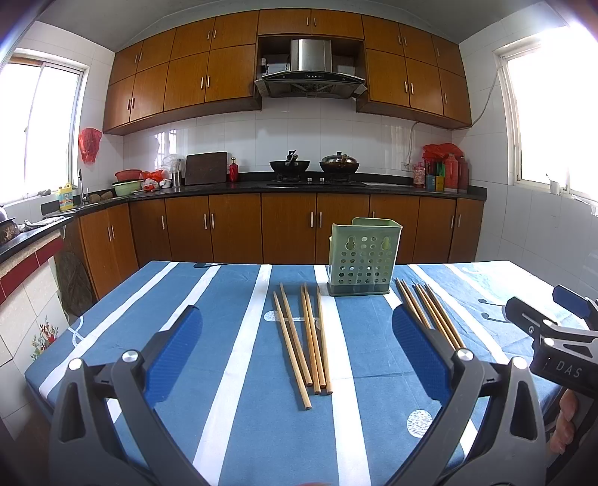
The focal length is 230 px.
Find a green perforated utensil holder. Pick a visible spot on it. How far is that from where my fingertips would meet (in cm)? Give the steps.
Where the fingertips would meet: pixel (297, 303), depth ≈ 13.1 cm
Green perforated utensil holder: pixel (361, 257), depth ≈ 41.6 cm
Ahead = object depth − fingertip depth = 41.6 − 13.1 = 28.5 cm
Right of the fingertips ≈ 11.8 cm
Down from the fingertips ≈ -1.0 cm
Total distance = √(ahead² + right² + down²) = √(28.5² + 11.8² + (-1.0)²) = 30.9 cm
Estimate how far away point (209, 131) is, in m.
1.90
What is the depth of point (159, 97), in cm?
142.9
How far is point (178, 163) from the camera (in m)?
1.92
